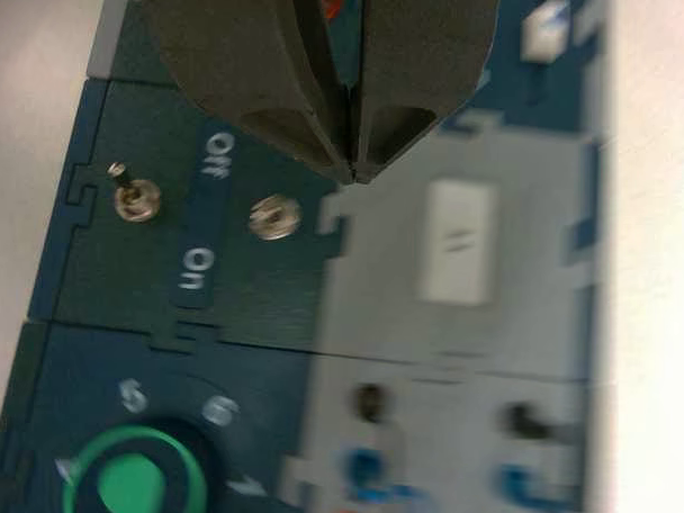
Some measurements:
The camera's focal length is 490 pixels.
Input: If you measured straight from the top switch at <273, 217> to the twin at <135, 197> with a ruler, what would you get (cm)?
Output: 5.4
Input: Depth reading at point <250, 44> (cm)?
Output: 7.2
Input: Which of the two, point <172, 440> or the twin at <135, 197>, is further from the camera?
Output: twin at <135, 197>
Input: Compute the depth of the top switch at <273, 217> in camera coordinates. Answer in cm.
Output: 19.7
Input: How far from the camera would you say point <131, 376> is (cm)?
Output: 18.9
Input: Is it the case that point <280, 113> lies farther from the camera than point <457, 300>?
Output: no
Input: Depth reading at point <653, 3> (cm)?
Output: 30.3
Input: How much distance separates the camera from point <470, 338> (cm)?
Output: 18.7
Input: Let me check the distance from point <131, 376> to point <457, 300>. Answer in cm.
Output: 12.7
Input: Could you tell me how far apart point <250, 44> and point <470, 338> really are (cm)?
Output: 14.6
